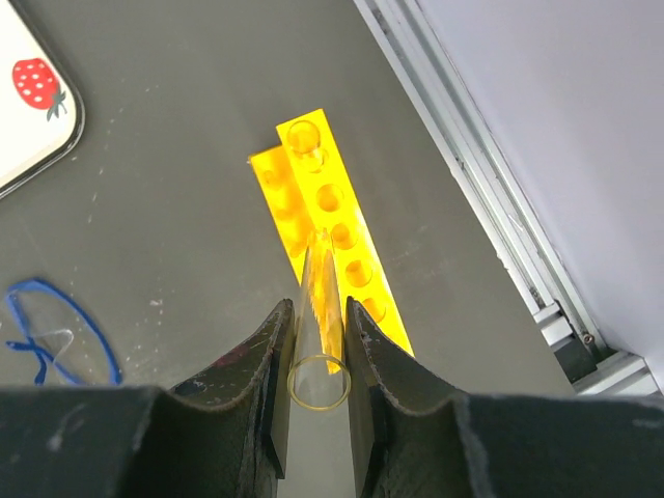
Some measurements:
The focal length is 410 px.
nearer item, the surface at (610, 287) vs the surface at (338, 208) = surface at (338, 208)
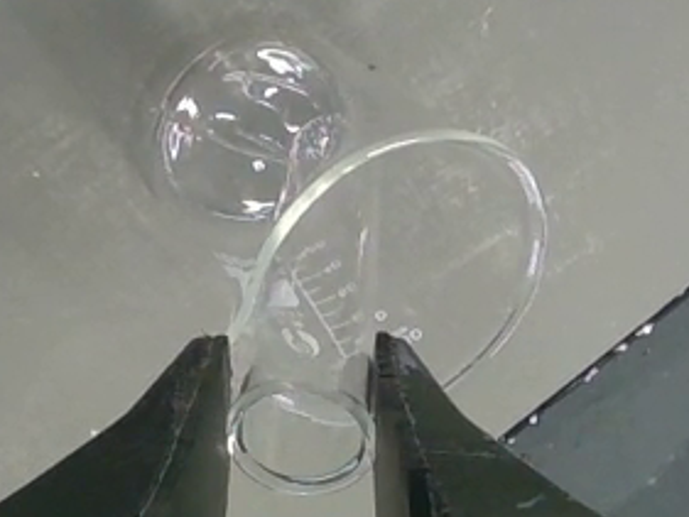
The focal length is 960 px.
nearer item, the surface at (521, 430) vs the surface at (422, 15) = surface at (422, 15)
